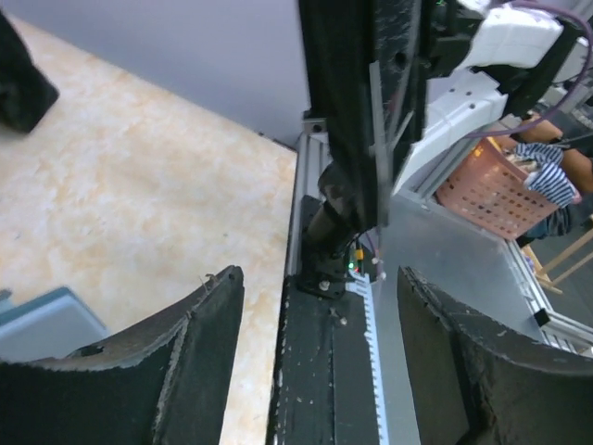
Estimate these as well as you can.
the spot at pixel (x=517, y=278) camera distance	81 centimetres.
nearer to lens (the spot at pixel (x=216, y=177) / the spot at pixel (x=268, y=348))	The spot at pixel (x=268, y=348).
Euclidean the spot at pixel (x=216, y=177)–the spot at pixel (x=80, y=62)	29 centimetres.
